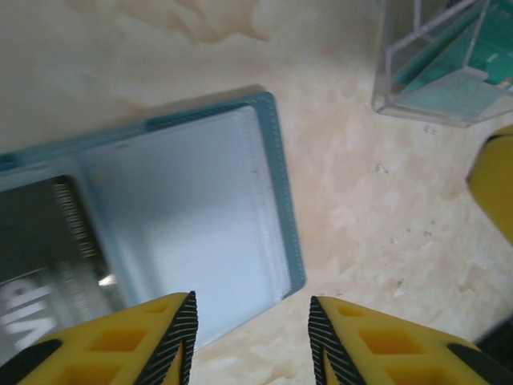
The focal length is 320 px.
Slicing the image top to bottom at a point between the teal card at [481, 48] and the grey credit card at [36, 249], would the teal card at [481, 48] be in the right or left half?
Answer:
right
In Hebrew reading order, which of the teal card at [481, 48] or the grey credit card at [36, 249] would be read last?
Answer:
the grey credit card
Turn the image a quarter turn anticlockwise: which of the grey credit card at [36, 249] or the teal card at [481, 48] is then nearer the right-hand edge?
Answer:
the grey credit card
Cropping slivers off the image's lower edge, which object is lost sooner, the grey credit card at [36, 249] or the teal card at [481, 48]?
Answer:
the grey credit card
